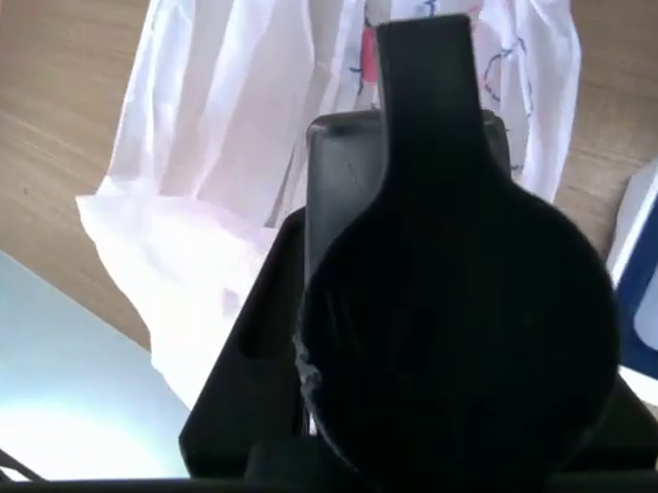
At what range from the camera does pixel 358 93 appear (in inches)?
12.00

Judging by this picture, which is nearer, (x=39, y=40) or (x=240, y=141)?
(x=240, y=141)

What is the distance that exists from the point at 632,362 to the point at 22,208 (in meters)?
0.528

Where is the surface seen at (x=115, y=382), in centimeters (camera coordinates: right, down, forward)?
(-66.9, 42.9, 143.0)

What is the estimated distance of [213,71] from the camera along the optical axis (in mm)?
286

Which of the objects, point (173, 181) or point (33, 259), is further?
point (33, 259)

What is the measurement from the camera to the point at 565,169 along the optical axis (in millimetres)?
254

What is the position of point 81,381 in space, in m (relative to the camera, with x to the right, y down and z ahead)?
(-0.805, 0.440, 1.485)

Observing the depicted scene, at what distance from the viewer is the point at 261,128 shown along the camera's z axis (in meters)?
0.313

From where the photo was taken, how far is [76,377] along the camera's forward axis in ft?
4.960

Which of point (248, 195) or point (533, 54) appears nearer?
point (533, 54)

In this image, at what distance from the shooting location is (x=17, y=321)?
167.0 centimetres

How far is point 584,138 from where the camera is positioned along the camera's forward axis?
25.1cm

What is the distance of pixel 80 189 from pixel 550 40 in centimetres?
40.7

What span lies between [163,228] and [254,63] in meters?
0.128

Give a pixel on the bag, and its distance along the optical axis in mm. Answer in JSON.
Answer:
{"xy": [217, 151], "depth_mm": 308}

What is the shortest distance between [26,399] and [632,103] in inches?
76.59

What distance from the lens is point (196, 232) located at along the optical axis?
253mm
